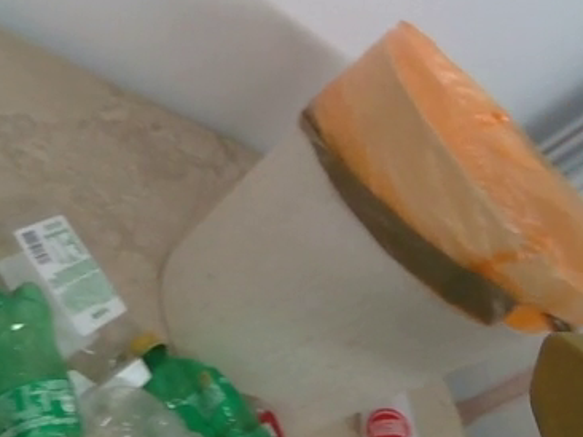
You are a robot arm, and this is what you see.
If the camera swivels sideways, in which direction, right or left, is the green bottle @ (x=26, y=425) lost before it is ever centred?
right
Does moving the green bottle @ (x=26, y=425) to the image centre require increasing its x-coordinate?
yes
